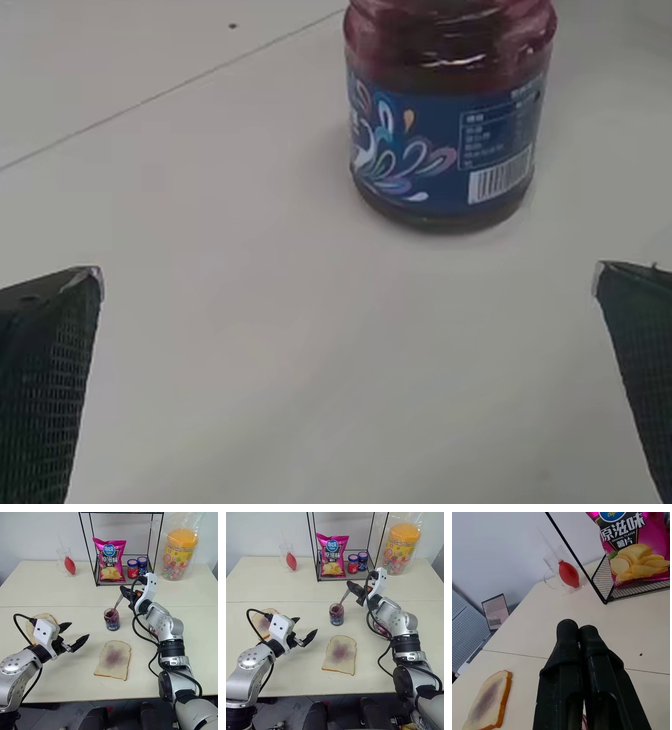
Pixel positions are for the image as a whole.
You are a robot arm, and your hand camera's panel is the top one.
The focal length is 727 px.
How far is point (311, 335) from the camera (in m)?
0.199
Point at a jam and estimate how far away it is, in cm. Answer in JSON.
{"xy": [450, 77], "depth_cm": 18.2}
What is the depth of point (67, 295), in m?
0.089
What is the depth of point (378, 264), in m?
0.216
